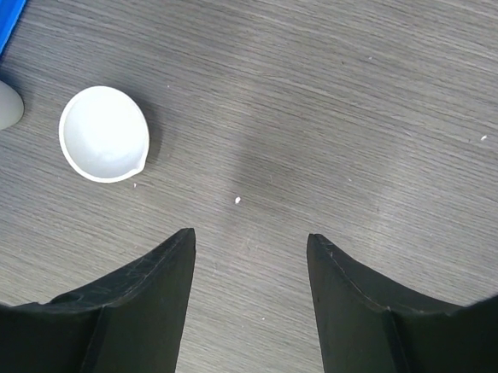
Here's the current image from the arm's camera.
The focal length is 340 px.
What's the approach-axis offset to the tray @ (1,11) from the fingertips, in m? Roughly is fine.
The tray @ (1,11) is 0.17 meters ahead.

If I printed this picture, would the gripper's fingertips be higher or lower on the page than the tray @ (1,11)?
The gripper's fingertips are lower in the picture.

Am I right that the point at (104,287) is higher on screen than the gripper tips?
No.

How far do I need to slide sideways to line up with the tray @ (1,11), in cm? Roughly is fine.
Looks like 18 centimeters left.

